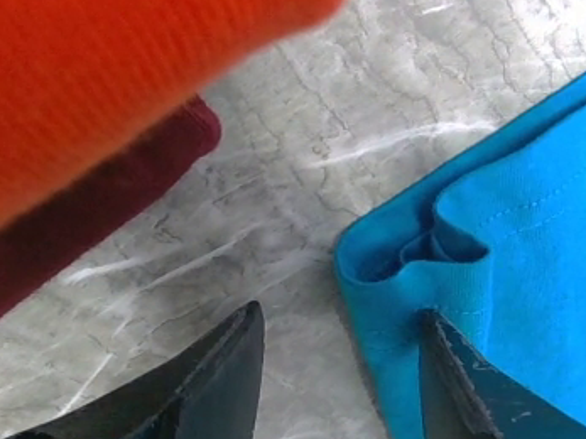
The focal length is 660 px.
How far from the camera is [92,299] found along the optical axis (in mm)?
143

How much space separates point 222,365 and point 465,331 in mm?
74

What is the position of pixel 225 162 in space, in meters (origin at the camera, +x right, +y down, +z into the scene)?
(-0.014, -0.012, 0.141)

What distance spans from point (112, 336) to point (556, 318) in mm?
113

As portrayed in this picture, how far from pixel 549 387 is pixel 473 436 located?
11.7cm

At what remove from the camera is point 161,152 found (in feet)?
0.32

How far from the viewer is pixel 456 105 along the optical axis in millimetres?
149

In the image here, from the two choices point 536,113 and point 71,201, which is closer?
point 71,201

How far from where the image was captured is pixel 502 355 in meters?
0.17

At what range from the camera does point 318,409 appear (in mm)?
165

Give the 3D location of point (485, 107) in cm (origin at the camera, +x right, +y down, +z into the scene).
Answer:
(4.5, -2.6, 15.1)

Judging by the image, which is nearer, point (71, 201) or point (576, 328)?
point (71, 201)

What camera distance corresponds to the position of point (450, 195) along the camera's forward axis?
0.15 meters

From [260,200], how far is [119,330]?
42mm

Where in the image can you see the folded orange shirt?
(49,39)

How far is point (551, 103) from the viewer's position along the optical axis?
154mm

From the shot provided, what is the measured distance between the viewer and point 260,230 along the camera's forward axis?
147 mm
